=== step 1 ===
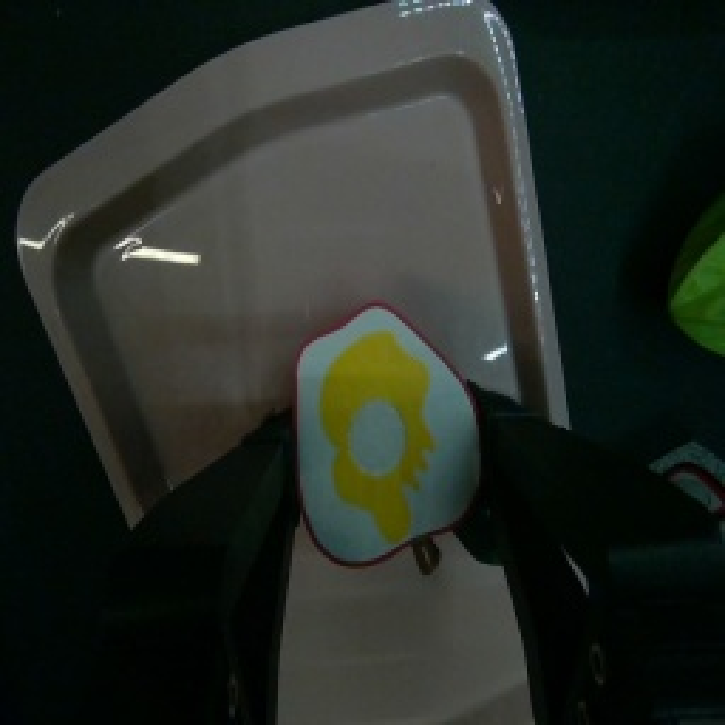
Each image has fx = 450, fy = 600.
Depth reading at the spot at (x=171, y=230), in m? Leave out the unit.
0.13
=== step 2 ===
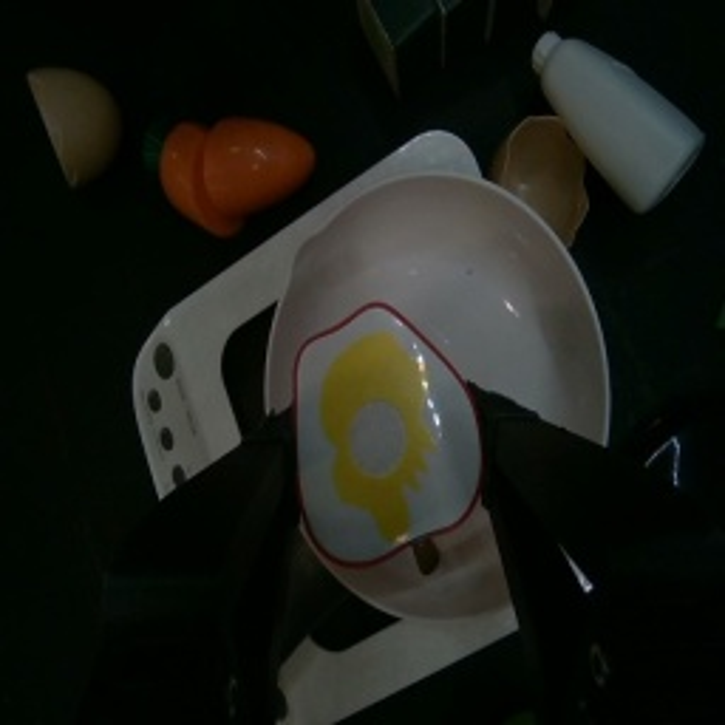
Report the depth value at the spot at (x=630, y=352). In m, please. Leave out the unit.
0.21
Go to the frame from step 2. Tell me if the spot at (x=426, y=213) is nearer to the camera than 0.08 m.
nope
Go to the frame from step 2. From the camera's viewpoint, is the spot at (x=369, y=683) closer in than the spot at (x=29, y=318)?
yep
